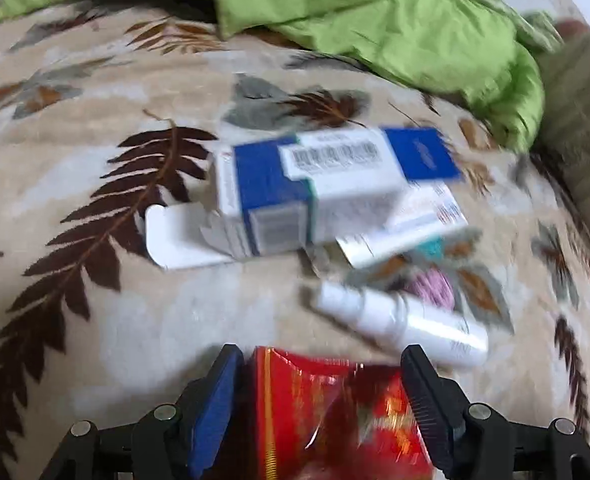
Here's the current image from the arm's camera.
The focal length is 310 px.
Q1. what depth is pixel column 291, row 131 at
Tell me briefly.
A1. Pixel column 291, row 131 appears at a camera distance of 22.6 cm.

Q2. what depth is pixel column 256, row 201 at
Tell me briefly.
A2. Pixel column 256, row 201 appears at a camera distance of 11.6 cm.

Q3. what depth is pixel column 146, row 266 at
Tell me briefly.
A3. Pixel column 146, row 266 appears at a camera distance of 12.7 cm.

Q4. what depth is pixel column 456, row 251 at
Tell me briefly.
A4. Pixel column 456, row 251 appears at a camera distance of 21.8 cm.

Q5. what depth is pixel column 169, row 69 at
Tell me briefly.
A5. Pixel column 169, row 69 appears at a camera distance of 22.8 cm.

